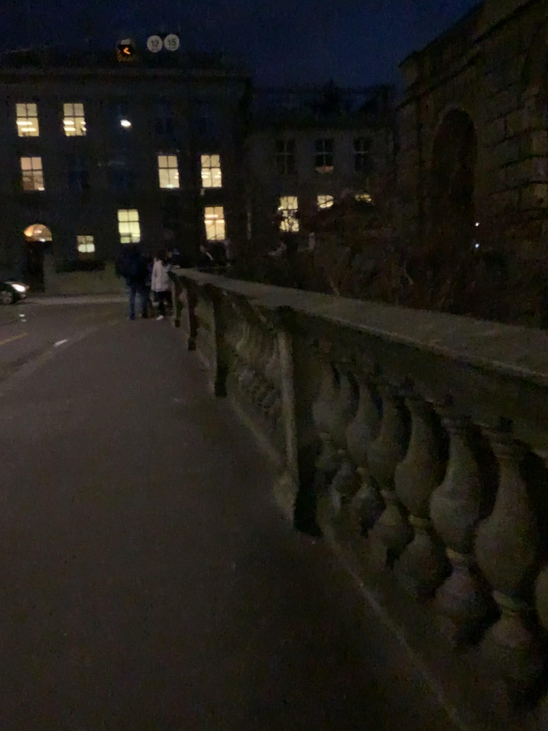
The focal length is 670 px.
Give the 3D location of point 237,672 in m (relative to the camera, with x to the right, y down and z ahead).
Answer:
(-0.11, 0.94, 2.06)

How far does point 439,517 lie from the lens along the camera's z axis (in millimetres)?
1974

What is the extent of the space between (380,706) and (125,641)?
0.90 metres

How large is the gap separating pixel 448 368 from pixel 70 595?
1.78 metres

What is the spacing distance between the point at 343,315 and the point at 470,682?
3.68ft

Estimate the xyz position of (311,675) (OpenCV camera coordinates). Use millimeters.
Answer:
(114, 926, 2013)

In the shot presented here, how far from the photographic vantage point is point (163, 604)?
8.18 ft

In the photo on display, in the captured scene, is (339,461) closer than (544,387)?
No

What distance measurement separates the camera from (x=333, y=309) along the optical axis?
7.74 feet

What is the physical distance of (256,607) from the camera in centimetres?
243

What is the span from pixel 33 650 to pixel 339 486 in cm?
131

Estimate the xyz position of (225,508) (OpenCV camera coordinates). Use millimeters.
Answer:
(-246, 720, 3385)

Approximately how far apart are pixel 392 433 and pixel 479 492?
1.85 ft

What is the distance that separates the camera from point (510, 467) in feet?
5.40

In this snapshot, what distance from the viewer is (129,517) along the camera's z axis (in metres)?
3.35

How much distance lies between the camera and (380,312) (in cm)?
207

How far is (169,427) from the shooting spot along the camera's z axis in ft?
16.3

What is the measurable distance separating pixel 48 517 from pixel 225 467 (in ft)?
3.45

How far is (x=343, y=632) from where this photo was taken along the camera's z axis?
2.23 m
